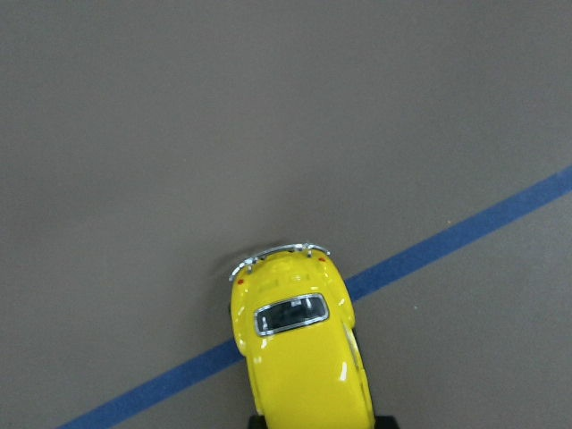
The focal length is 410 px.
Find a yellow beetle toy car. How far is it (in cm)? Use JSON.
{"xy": [292, 317], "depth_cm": 14.3}
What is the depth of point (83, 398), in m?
0.181
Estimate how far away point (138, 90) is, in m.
0.189
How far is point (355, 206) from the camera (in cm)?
18.8
